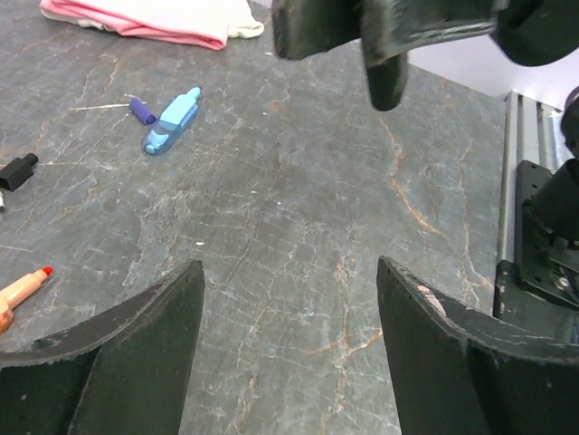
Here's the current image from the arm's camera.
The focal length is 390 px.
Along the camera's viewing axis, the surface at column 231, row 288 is 274 millimetres out.
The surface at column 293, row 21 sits 93 millimetres from the camera.
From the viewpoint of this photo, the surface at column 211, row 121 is 397 millimetres away.
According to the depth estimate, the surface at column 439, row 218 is 366 millimetres from the camera.
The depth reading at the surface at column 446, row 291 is 310 millimetres.
